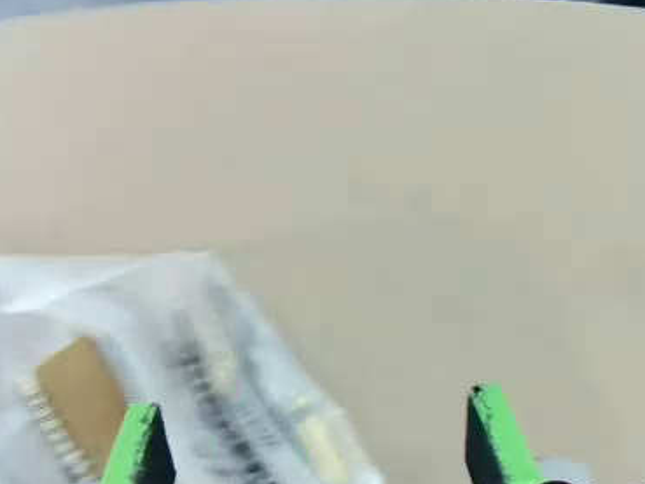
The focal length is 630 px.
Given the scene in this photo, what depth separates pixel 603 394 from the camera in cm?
54.2

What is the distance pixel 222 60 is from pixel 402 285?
0.242 metres

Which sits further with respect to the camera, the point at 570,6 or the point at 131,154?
the point at 570,6

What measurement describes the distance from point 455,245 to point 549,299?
0.103m

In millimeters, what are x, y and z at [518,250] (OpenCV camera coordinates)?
(172, 7, 539)

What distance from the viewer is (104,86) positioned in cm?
50.0

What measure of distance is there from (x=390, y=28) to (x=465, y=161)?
13.6cm

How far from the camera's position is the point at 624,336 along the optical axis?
0.549 m

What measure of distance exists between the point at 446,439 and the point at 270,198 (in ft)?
0.829

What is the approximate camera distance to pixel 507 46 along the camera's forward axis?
21.80 inches

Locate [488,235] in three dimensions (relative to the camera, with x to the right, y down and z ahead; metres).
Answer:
(0.144, -0.006, 0.537)

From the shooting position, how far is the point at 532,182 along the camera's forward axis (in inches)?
21.52

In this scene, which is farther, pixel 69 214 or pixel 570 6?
pixel 570 6

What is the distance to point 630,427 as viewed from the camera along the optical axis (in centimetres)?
54.4

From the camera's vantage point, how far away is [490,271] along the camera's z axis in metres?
0.534

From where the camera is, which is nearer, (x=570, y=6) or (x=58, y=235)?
(x=58, y=235)

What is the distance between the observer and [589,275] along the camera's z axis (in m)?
0.548

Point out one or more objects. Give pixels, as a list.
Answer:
- bag (138, 380)
